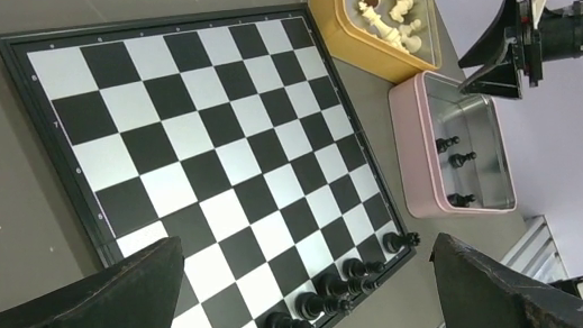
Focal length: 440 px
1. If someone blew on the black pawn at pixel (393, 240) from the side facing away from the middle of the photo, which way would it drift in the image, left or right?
left
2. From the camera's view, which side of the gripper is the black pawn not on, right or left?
left
